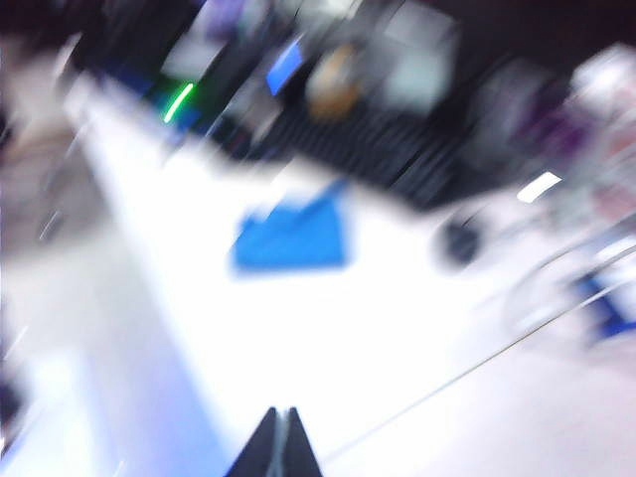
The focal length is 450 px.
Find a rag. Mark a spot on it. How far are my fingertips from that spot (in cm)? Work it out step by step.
Where the fingertips would meet: at (281, 413), depth ≈ 9.6 cm
Rag: at (293, 238), depth ≈ 64.5 cm
Forward = object depth - fingertip depth = 64.5 - 9.6 = 54.9 cm
Right of the fingertips ≈ -3.4 cm
Down from the fingertips ≈ -3.4 cm
Distance = √(forward² + right² + down²) = √(54.9² + (-3.4)² + (-3.4)²) = 55.1 cm
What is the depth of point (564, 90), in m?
0.635
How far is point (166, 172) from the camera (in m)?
0.808
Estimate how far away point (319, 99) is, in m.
0.874
